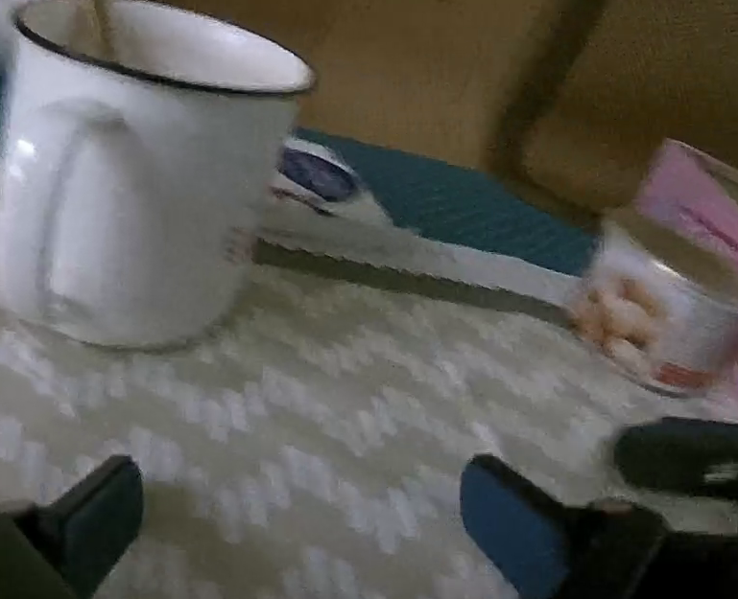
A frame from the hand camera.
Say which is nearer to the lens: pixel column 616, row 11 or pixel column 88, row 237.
pixel column 88, row 237
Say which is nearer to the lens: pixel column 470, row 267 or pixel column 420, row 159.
pixel column 470, row 267
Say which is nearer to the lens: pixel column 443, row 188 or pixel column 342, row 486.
pixel column 342, row 486
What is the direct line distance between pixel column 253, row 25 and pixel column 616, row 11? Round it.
29 cm
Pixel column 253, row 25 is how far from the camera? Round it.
47 cm
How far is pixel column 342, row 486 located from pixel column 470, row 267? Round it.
17 cm
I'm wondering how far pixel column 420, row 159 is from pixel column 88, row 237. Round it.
35 cm
